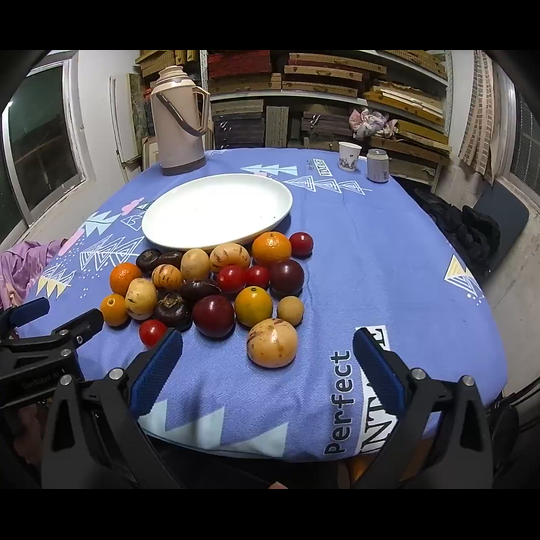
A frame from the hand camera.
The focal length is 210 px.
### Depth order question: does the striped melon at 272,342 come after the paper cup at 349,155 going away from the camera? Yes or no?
no

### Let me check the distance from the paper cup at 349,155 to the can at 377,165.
Straight line: 9.8 centimetres.

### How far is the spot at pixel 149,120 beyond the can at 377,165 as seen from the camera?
By about 78.4 centimetres.

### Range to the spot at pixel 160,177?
The spot at pixel 160,177 sits about 57.3 centimetres away.

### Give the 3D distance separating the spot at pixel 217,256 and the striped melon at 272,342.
Approximately 11.3 centimetres.

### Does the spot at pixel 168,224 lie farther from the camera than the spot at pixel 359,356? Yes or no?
yes

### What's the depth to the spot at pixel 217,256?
I'd say 21.9 centimetres.

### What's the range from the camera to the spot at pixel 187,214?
The camera is 35.1 centimetres from the spot at pixel 187,214.

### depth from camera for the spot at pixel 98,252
Roughly 29.9 centimetres from the viewpoint.

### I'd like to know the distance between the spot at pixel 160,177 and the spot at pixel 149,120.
Close to 139.2 centimetres.

